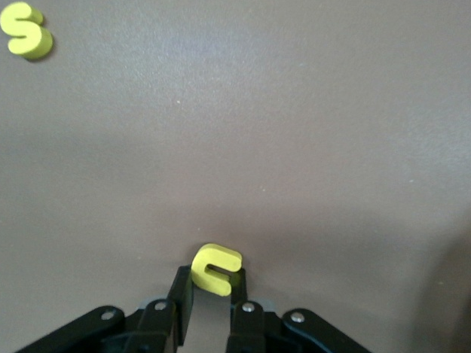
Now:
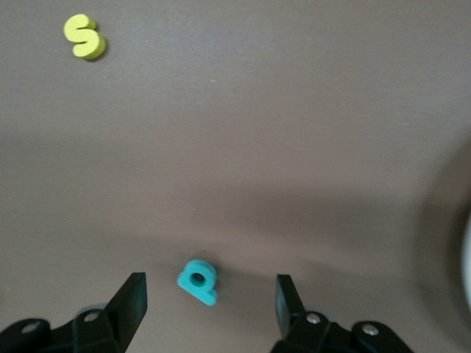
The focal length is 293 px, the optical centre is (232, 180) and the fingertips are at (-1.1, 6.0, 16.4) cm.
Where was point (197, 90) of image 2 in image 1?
[158, 111]
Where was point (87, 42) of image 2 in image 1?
[27, 37]
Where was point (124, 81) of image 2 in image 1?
[71, 90]
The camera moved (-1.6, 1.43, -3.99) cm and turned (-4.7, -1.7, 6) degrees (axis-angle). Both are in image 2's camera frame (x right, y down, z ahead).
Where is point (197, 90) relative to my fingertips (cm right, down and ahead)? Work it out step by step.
Match in image 1: (158, 111)
Lens distortion: small
Corrected for the turn = (158, 111) rotated by (4.7, 1.7, -6) degrees = (158, 94)
Shift in x = 158 - 197 = -39 px
Pixels from centre = 158 - 232 = -74 px
Depth = (focal length · move right - pixels from centre · move ahead) / shift = (293 · (-1.6) - (-74) · (-3.99)) / (-39) = (-468.8 - 295.26) / (-39) = -764.06 / (-39) = 19.6 cm
Right of the camera = (x - centre x) · depth / focal length = (197 - 232) · 19.6 / 293 = -2.3 cm
Down from the camera = (y - centre y) · depth / focal length = (90 - 180) · 19.6 / 293 = -6.0 cm
From the fingertips = (right, down, depth) - fingertips = (-2.3, -6.0, 19.6) - (-1.1, 6.0, 16.4) = (-1.2, -12.0, 3.2) cm
Is that point where the fingertips would close? no
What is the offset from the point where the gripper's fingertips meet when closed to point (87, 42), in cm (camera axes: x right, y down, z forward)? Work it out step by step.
Match in image 1: (27, 37)
Lens distortion: small
Corrected for the turn = (27, 37) rotated by (4.7, 1.7, -6) degrees = (16, 32)
Shift in x = 16 - 87 = -71 px
Pixels from centre = 16 - 232 = -216 px
Depth = (focal length · move right - pixels from centre · move ahead) / shift = (293 · (-1.6) - (-216) · (-3.99)) / (-71) = (-468.8 - 861.84) / (-71) = -1330.64 / (-71) = 18.7 cm
Right of the camera ≈ -9.4 cm
Down from the camera ≈ -8.9 cm
From the fingertips = (right, down, depth) - fingertips = (-9.4, -8.9, 18.7) - (-1.1, 6.0, 16.4) = (-8.3, -14.9, 2.3) cm
Is that point where the fingertips would close? no
